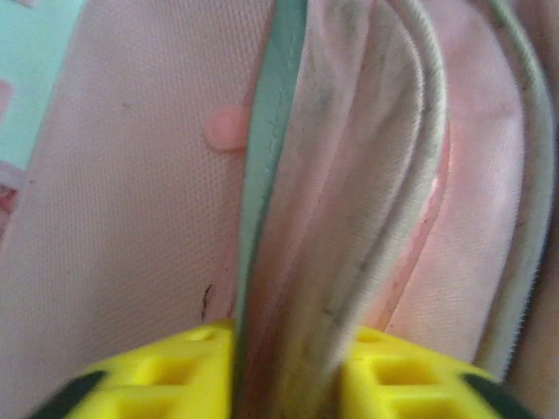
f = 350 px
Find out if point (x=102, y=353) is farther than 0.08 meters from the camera Yes
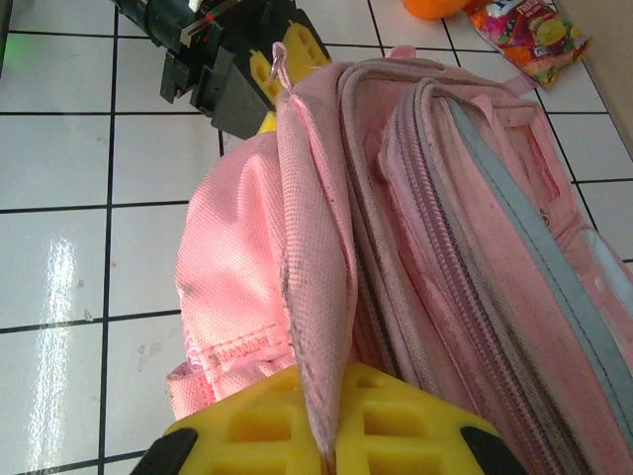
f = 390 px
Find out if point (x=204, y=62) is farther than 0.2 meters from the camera Yes
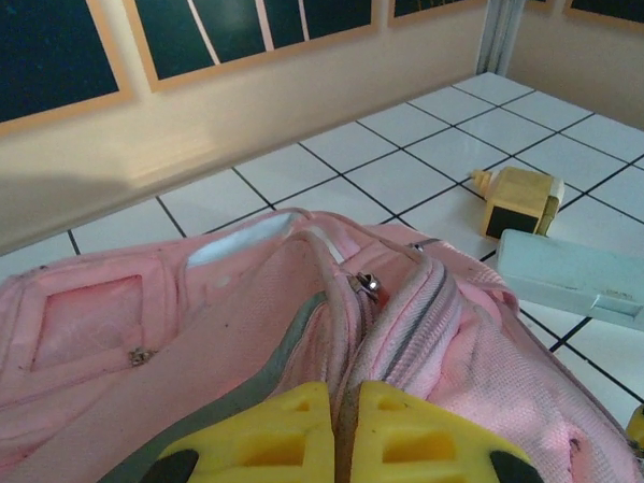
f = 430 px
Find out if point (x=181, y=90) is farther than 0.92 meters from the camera No
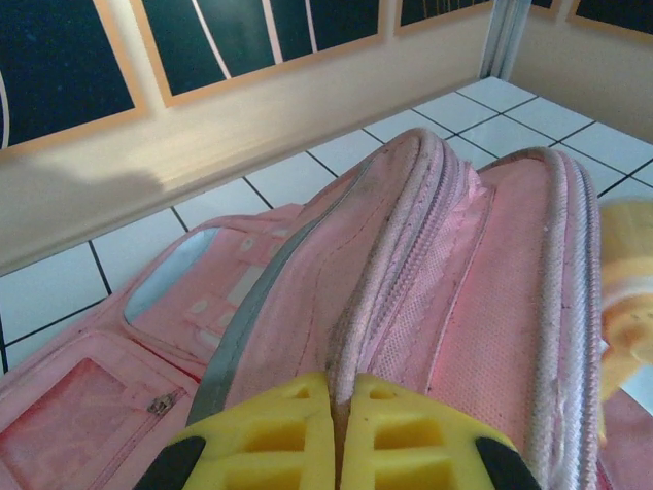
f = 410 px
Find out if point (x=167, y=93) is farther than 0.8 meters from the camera No
